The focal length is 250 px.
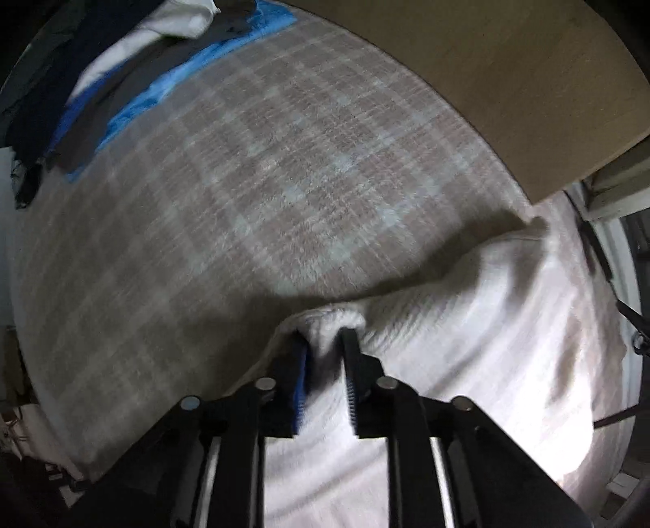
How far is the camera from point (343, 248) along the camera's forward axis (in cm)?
15.7

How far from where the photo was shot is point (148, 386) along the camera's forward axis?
0.143 m

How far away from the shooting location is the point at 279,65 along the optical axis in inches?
7.28

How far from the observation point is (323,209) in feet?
0.527

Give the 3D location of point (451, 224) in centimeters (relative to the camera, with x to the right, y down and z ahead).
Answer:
(9.1, -3.2, 15.9)

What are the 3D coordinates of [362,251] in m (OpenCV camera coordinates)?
(0.024, -0.012, 0.157)

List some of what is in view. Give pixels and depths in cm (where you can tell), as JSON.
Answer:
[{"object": "cream garment", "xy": [466, 325], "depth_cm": 12.9}, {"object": "blanket", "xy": [243, 182], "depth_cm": 16.4}, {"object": "tan board", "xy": [507, 81]}]

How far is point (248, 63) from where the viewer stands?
0.186 m

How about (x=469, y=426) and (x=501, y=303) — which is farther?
(x=501, y=303)

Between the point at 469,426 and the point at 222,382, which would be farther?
the point at 222,382

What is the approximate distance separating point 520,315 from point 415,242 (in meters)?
0.094

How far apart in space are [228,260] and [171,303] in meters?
0.054

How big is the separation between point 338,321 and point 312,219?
73mm

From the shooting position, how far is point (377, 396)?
0.245 feet

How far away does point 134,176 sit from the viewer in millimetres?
168

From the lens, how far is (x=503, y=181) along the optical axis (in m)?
0.165

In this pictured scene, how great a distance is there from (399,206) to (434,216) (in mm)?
27
